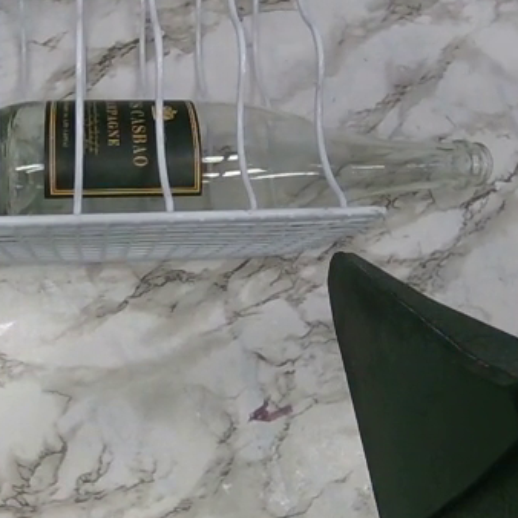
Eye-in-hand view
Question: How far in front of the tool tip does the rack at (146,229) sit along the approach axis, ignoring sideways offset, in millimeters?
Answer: ~72 mm.

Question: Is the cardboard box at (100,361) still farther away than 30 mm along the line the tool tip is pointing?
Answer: I don't see any cardboard box in this image.

